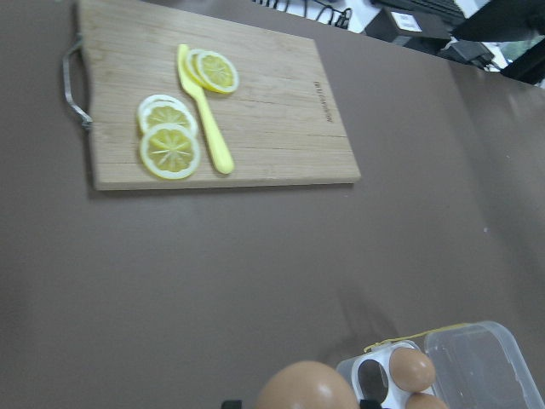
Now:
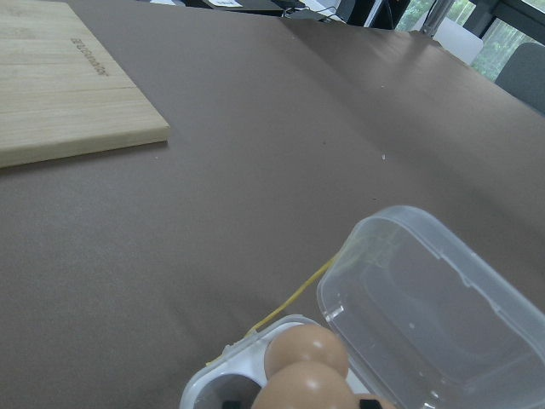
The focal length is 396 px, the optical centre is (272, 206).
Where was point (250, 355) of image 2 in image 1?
[384, 354]
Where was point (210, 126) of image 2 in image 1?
[380, 175]
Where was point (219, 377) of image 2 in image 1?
[368, 358]
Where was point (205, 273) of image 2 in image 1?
[360, 289]
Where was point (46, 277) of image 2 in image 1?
[290, 266]
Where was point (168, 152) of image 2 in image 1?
[352, 193]
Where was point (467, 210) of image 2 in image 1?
[527, 293]
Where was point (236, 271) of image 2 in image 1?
[375, 293]
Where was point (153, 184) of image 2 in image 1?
[342, 217]
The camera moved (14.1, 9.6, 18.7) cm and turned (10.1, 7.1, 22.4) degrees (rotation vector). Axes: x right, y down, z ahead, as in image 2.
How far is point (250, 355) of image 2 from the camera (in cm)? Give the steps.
In image 1: (384, 354)
Lens distortion: small
Corrected for the turn = (384, 354) rotated by (-10.1, -7.1, -22.4) degrees = (403, 382)
Shift in x = 403 − 250 = 153 px
Pixels from centre = 403 − 272 = 131 px
Depth = (focal length × move right − pixels from centre × move ahead) / shift = (396 × 14.1 − 131 × 18.7) / 153 = (5583.6 − 2449.7) / 153 = 3133.9 / 153 = 20.5 cm
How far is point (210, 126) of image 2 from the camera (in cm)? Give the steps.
In image 1: (380, 175)
Lens distortion: small
Corrected for the turn = (380, 175) rotated by (-10.1, -7.1, -22.4) degrees = (323, 215)
Shift in x = 323 − 210 = 113 px
Pixels from centre = 323 − 272 = 51 px
Depth = (focal length × move right − pixels from centre × move ahead) / shift = (396 × 14.1 − 51 × 18.7) / 113 = (5583.6 − 953.7) / 113 = 4629.9 / 113 = 41.0 cm
